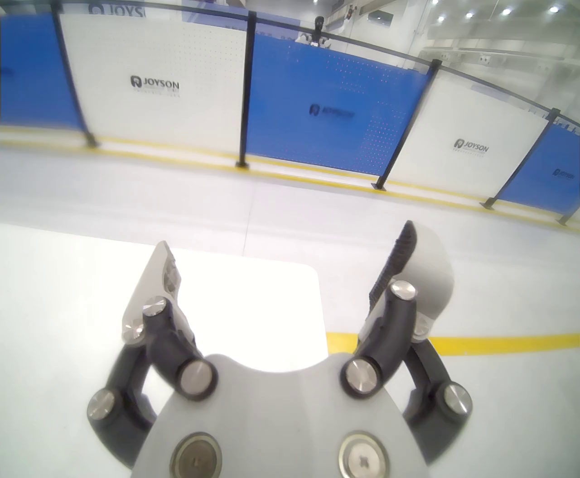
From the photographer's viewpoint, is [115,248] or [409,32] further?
[409,32]

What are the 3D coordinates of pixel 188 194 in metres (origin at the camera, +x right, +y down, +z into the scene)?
(-0.719, -0.281, 1.636)

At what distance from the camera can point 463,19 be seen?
1.592 metres

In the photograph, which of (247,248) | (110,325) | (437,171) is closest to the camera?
(110,325)

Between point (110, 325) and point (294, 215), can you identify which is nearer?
point (110, 325)

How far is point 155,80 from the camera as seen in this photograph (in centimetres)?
169.0

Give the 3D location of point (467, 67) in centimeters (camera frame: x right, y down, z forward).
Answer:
(158.5, -141.7, 170.0)

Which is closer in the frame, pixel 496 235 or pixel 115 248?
pixel 115 248

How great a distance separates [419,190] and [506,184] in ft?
3.485

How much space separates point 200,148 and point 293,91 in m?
1.005

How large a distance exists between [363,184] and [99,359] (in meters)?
2.267

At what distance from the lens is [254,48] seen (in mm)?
1565

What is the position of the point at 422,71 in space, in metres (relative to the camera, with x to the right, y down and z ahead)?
(1.125, -1.296, 1.654)

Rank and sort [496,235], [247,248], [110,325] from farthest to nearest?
1. [496,235]
2. [247,248]
3. [110,325]

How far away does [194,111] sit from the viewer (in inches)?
72.74

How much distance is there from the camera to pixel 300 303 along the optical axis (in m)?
0.423

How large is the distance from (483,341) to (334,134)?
184.5 centimetres

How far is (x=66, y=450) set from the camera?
0.714 feet

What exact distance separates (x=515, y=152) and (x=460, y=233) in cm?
120.9

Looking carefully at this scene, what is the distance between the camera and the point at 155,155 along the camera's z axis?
1950 millimetres

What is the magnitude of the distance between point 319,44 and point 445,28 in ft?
3.762

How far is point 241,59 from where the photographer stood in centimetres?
160.6

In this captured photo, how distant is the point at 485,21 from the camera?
1578mm
